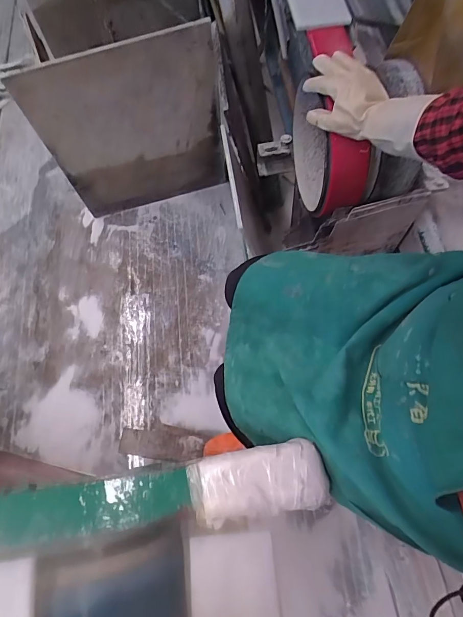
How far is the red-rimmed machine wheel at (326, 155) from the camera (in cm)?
75.4
